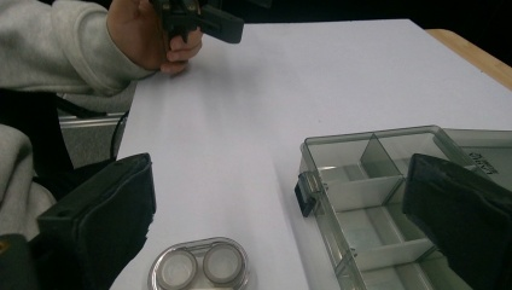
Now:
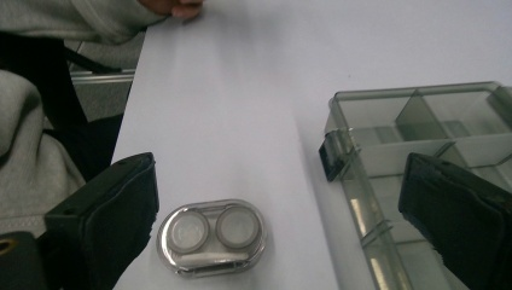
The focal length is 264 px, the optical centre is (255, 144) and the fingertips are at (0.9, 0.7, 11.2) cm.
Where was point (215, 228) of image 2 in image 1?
[202, 265]
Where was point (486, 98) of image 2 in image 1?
[432, 138]
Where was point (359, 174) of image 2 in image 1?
[328, 210]
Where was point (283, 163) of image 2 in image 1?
[263, 202]
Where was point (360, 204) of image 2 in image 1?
[331, 236]
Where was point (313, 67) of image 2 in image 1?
[287, 114]
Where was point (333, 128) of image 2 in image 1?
[305, 169]
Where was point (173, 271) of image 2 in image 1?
out of view
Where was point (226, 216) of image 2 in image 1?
[212, 254]
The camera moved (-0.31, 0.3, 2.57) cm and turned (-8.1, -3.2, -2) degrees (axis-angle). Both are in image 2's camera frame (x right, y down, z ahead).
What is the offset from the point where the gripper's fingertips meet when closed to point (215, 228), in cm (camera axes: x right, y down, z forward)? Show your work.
Match in image 1: (202, 265)
Lens distortion: small
Corrected for the turn = (202, 265) rotated by (8.1, 3.2, 2) degrees = (216, 220)
Shift in y = 220 - 228 = -8 px, too small to triangulate
Depth: about 15.8 cm
Right of the camera = (x - centre x) * depth / focal length = (215 - 255) * 15.8 / 264 = -2.4 cm
Down from the camera = (y - centre y) * depth / focal length = (228 - 144) * 15.8 / 264 = 5.0 cm
From the fingertips = (right, down, depth) - fingertips = (-2.4, 5.0, 15.8) - (0.9, 0.7, 11.2) = (-3.3, 4.3, 4.6) cm
Between the fingers? no
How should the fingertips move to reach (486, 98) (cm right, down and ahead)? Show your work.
Match in image 1: (432, 138)
Lens distortion: small
Corrected for the turn = (432, 138) rotated by (8.1, 3.2, 2) degrees = (457, 106)
Shift in x = 457 - 486 = -29 px
Pixels from centre = 457 - 255 = 202 px
Depth = (focal length * move right - pixels from centre * move ahead) / shift = (264 * (-0.31) - 202 * 2.57) / (-29) = (-81.84 - 519.14) / (-29) = -600.98 / (-29) = 20.7 cm
Right of the camera: about 18.3 cm
Down from the camera: about -3.7 cm
From the fingertips = (right, down, depth) - fingertips = (18.3, -3.7, 20.7) - (0.9, 0.7, 11.2) = (17.4, -4.4, 9.5) cm
Between the fingers? no
